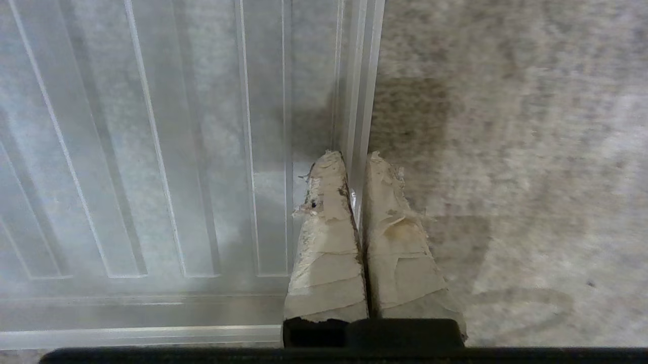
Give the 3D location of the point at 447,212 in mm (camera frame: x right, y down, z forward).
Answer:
(53, 12, 142)

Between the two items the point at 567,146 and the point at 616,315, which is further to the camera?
the point at 616,315

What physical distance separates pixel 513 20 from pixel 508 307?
138 millimetres

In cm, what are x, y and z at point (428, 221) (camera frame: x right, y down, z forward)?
(4.5, 1.6, 14.3)

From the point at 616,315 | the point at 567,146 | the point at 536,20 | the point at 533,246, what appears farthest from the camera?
the point at 616,315

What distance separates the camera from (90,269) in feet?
0.53

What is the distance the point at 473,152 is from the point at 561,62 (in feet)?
0.14

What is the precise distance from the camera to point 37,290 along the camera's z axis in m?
0.16

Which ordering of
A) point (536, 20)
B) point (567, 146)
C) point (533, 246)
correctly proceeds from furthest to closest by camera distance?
point (533, 246)
point (567, 146)
point (536, 20)

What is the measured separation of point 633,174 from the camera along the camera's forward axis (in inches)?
5.57

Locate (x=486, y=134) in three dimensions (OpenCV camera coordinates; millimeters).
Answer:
(63, -20, 128)

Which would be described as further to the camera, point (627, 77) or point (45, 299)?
point (45, 299)

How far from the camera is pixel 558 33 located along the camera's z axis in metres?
0.11

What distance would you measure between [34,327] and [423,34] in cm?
21.6

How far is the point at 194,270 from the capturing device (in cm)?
16.4

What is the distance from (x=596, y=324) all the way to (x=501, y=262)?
8.2cm

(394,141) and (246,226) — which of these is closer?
(394,141)

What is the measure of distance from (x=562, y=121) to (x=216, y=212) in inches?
5.90

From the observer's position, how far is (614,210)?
14.9cm

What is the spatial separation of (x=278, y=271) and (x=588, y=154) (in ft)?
0.49

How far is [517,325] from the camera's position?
0.581ft

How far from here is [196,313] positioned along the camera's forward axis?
166 mm

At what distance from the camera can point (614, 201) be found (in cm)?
14.7
